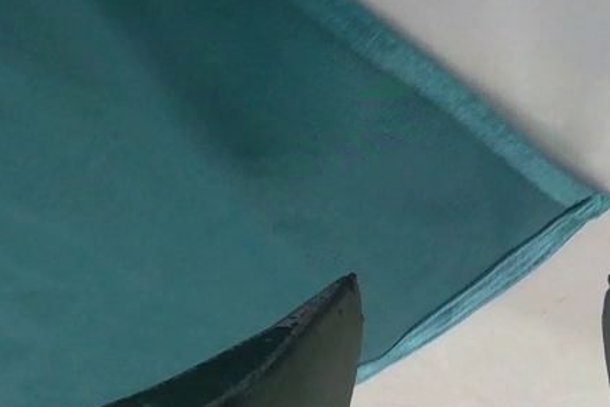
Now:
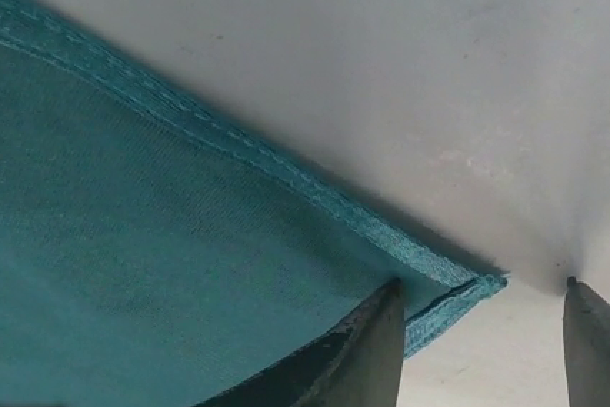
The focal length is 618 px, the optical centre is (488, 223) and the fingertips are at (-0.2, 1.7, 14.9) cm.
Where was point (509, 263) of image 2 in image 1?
out of view
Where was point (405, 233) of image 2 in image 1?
[535, 151]
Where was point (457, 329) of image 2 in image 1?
[564, 252]
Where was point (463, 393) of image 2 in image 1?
[560, 325]
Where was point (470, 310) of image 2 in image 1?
[578, 231]
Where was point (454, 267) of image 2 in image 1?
[572, 186]
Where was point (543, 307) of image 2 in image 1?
out of view
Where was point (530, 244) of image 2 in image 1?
out of view
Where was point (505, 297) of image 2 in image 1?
out of view
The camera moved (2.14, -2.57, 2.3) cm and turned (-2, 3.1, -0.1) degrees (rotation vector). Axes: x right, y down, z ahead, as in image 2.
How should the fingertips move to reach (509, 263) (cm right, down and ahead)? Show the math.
Same point in image 1: out of view, so can't triangulate
Estimated depth ~ 14.4 cm
Right of the camera = (x - centre x) * depth / focal length = (509 - 488) * 14.4 / 618 = 0.5 cm
Down from the camera = (y - centre y) * depth / focal length = (263 - 223) * 14.4 / 618 = 0.9 cm
Offset = (right, down, depth) - fingertips = (0.5, 0.9, 14.4) - (-0.2, 1.7, 14.9) = (0.7, -0.8, -0.5) cm
If I closed now, would that point be between the fingertips? yes
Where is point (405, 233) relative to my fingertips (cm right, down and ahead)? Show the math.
Same point in image 1: (535, 151)
Lens distortion: small
With the camera's turn undone = (535, 151) rotated by (2, -3.1, 0.1) degrees = (502, 129)
Parallax in y = 129 - 233 = -104 px
Pixels from centre = 129 - 223 = -94 px
Depth = (focal length * move down - pixels from centre * move ahead) / parallax = (618 * (-2.57) - (-94) * 2.3) / (-104) = (-1588.26 - (-216.2)) / (-104) = -1372.06 / (-104) = 13.2 cm
Right of the camera = (x - centre x) * depth / focal length = (405 - 488) * 13.2 / 618 = -1.8 cm
Down from the camera = (y - centre y) * depth / focal length = (233 - 223) * 13.2 / 618 = 0.2 cm
Offset = (right, down, depth) - fingertips = (-1.8, 0.2, 13.2) - (-0.2, 1.7, 14.9) = (-1.6, -1.5, -1.7) cm
If I closed now, would that point be between the fingertips? no
